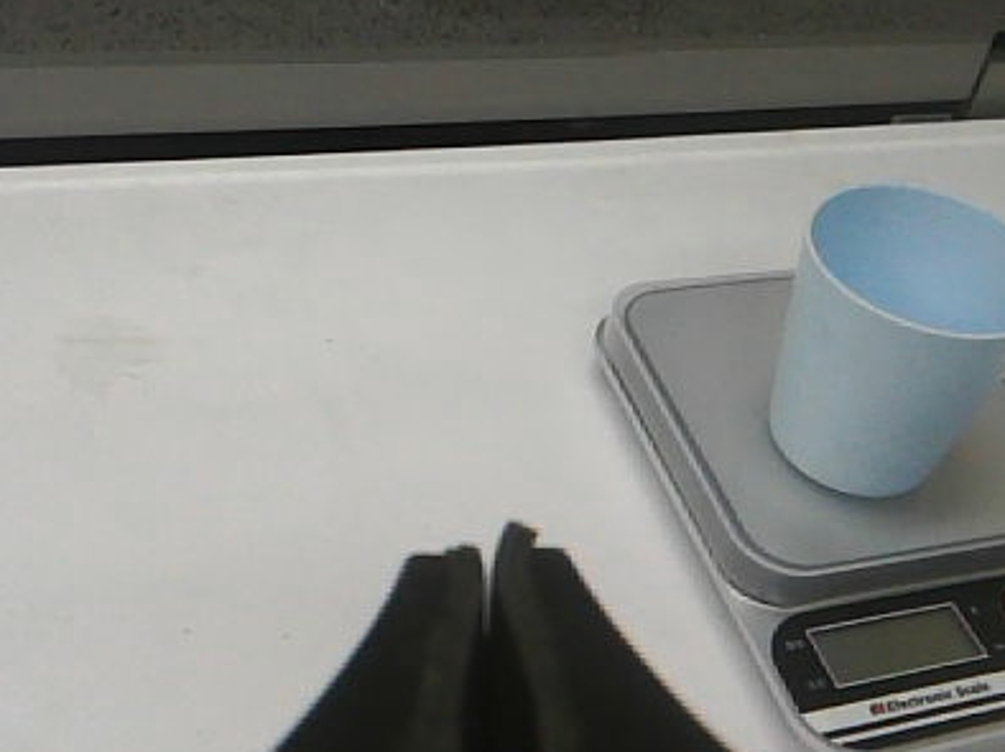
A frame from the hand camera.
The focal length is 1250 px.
Q: Compute the real length of the cup at <922, 296>. (in inches) Round it. Reply in plain English.
A: The real-world length of the cup at <922, 296> comes to approximately 4 inches.
Q: For a two-finger grasp, how wide is the cup at <922, 296> in inches? Round it. Reply in plain English.
A: Side to side, the width of the cup at <922, 296> is about 3 inches.
Q: Kindly provide the distance between the cup at <922, 296> and the scale at <968, 610>. (in inches) Round it. Reply in plain English.
A: Between the cup at <922, 296> and the scale at <968, 610>, the distance is 4 inches.
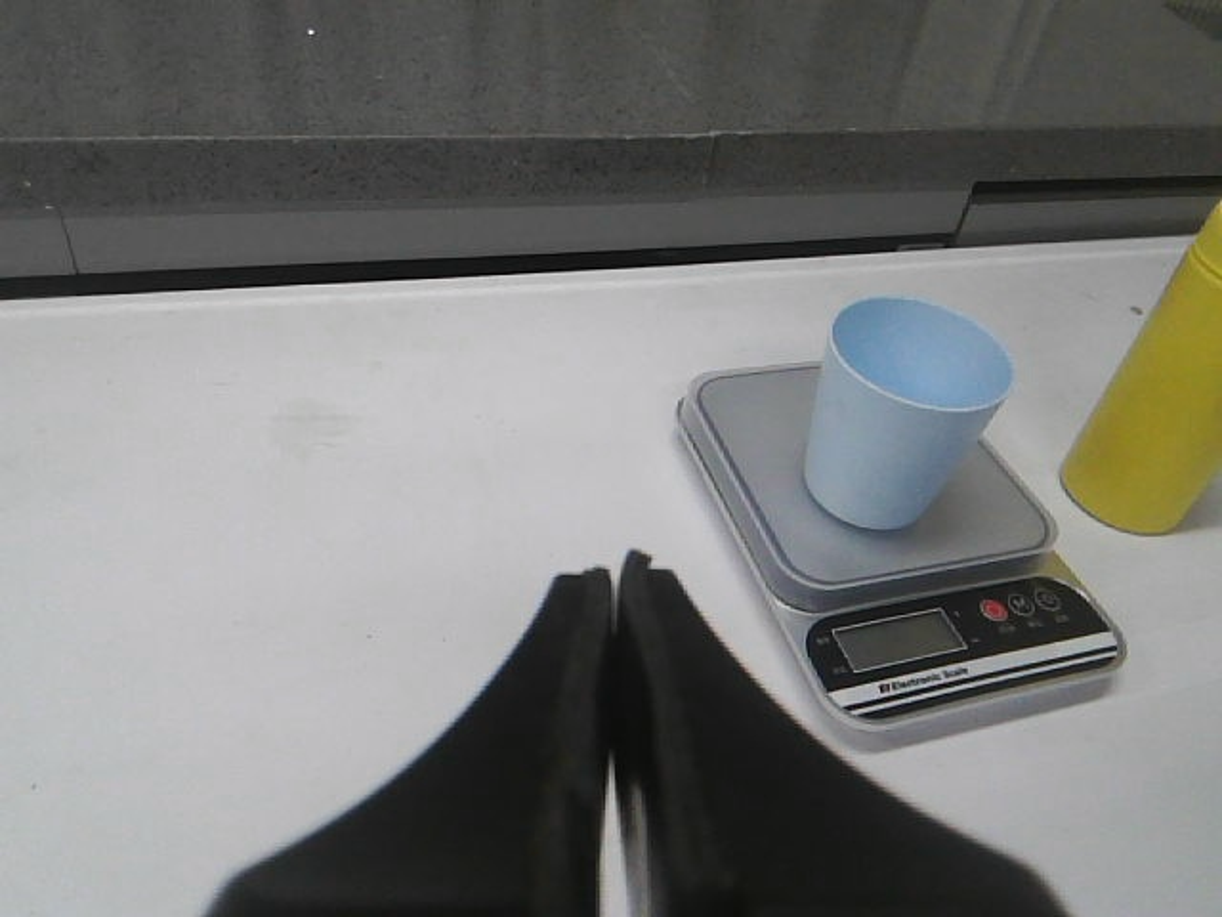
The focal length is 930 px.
Q: Kindly provide the distance between the bottle at <1142, 459> and the cup at <913, 381>. (in inches) Round it. Reply in plain English.
A: Between the bottle at <1142, 459> and the cup at <913, 381>, the distance is 5 inches.
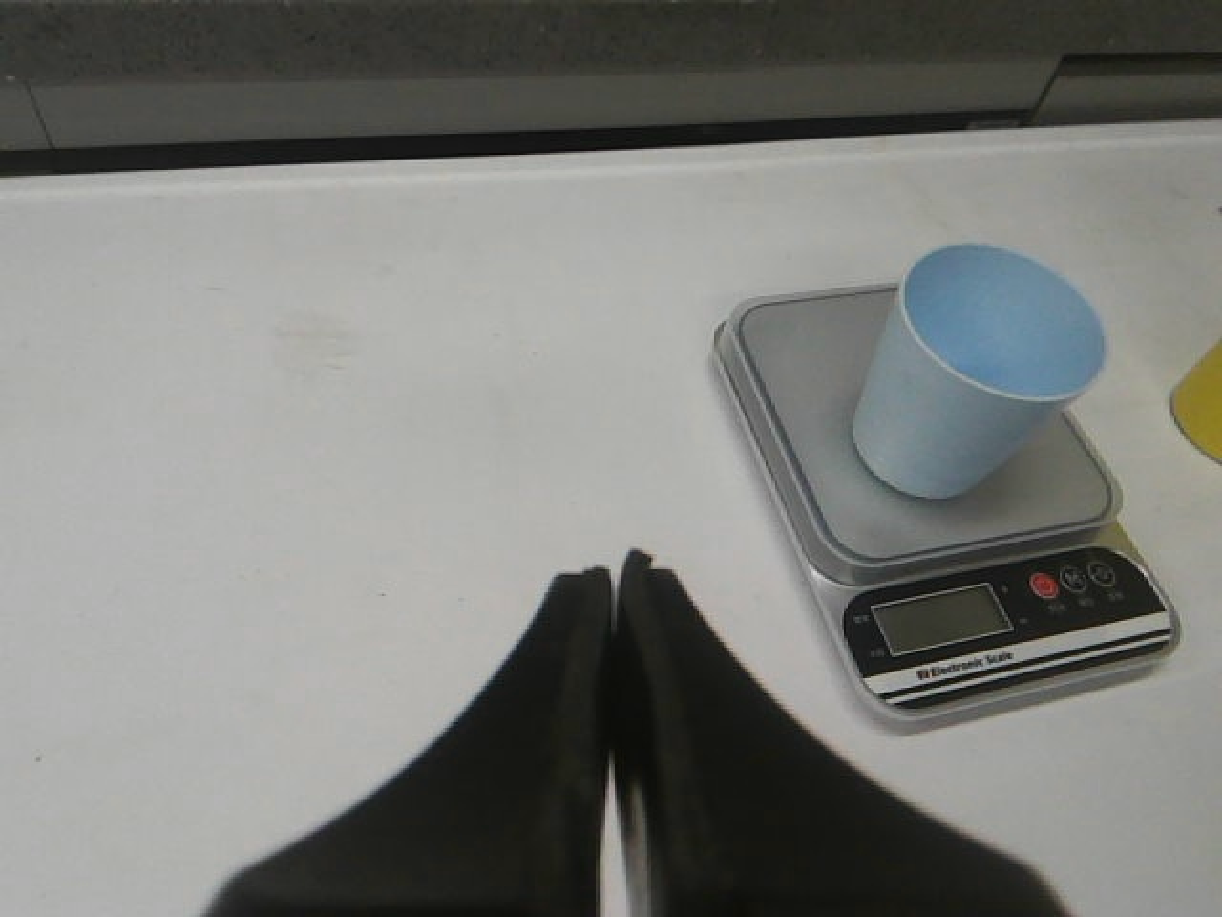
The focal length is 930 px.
Q: Kindly provide the distance between the scale at <1003, 593> and the cup at <990, 342>. (in inches) Round it. Reply in plain English.
A: Between the scale at <1003, 593> and the cup at <990, 342>, the distance is 4 inches.
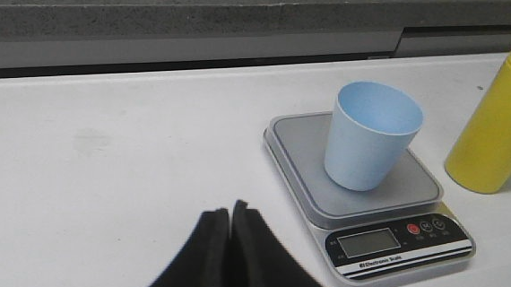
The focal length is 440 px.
Q: Kindly provide the distance between the bottle at <480, 161> and the cup at <376, 120>. (in inches) Round it. Reply in plain English.
A: Between the bottle at <480, 161> and the cup at <376, 120>, the distance is 5 inches.
